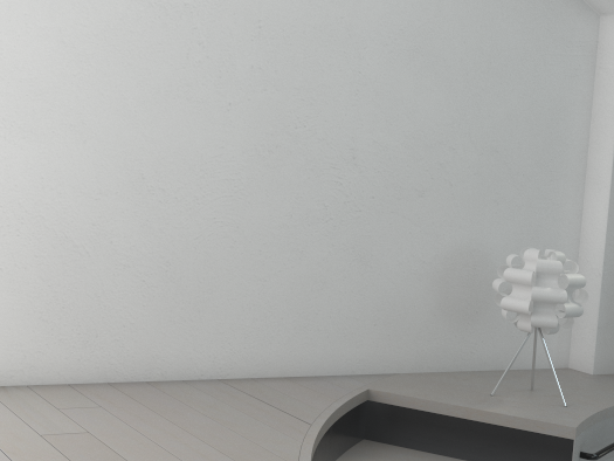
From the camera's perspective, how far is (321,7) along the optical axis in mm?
3578

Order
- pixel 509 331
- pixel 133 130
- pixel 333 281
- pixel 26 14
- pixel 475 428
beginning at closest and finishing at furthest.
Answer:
1. pixel 26 14
2. pixel 133 130
3. pixel 475 428
4. pixel 333 281
5. pixel 509 331

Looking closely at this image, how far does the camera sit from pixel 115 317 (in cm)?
328

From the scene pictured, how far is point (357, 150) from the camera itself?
147 inches

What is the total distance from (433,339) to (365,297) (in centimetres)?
37

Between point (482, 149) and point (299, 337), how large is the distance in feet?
3.47

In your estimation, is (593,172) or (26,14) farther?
(593,172)

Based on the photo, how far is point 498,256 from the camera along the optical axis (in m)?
4.15

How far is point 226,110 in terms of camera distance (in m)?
3.42

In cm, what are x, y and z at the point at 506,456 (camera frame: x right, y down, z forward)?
(64, 73, 342)

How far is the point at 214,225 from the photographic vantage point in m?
3.44

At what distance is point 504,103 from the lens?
13.4 ft

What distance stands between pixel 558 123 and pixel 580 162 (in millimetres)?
209

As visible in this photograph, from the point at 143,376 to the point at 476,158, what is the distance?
156 centimetres

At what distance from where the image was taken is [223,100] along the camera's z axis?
3411 mm

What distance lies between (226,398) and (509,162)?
5.20 ft

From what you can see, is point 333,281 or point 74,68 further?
point 333,281

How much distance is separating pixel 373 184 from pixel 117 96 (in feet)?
3.42

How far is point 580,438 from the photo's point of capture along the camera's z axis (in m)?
3.43

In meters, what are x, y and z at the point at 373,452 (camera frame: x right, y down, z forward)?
(0.22, 0.72, 3.46)

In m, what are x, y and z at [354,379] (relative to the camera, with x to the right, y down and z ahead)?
(0.17, 0.53, 3.73)

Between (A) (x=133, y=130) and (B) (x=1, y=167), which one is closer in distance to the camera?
(B) (x=1, y=167)

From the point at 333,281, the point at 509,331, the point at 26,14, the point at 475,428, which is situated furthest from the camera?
the point at 509,331
